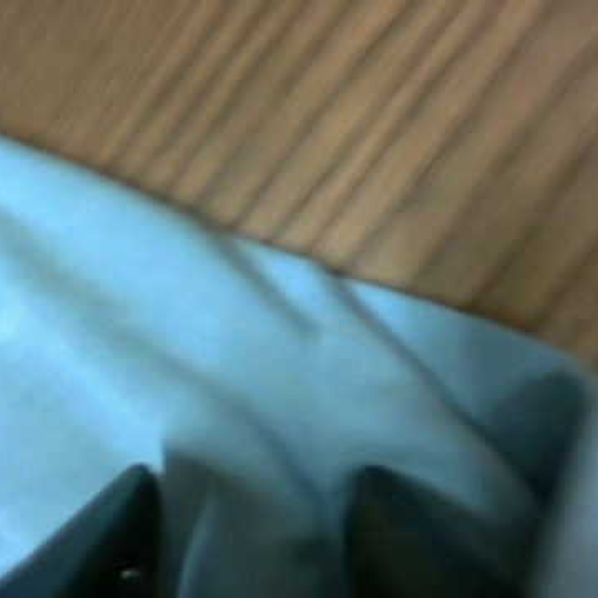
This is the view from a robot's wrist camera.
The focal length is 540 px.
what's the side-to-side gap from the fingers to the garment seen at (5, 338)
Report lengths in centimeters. Probably 5.0 cm to the left.
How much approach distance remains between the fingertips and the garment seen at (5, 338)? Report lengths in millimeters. Looks like 22 mm.
